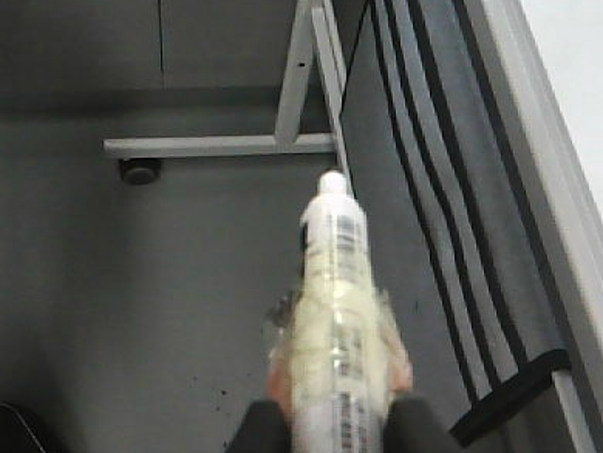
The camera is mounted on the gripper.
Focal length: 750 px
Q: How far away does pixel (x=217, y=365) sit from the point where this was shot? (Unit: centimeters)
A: 112 centimeters
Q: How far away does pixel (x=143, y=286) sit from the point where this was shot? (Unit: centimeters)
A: 117 centimeters
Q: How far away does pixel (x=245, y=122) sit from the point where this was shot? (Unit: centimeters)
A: 127 centimeters
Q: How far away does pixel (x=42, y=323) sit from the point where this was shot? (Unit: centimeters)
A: 112 centimeters
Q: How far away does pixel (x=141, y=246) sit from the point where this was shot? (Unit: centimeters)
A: 120 centimeters
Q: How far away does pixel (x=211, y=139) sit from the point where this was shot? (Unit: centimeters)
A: 124 centimeters
